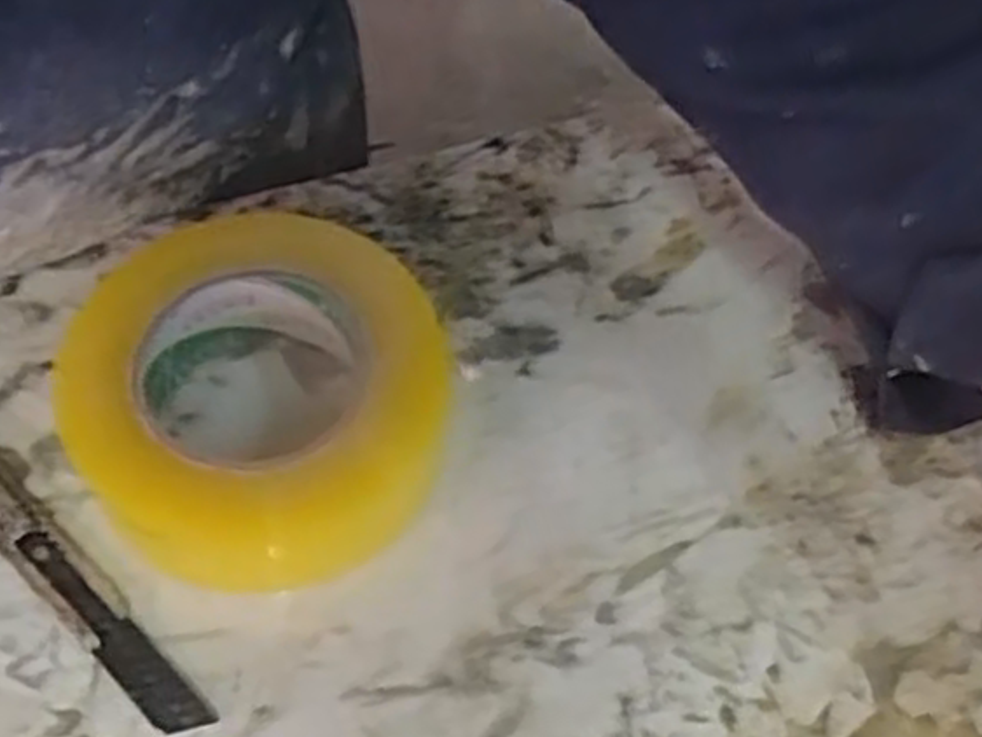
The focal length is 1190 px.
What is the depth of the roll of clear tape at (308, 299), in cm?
43.0
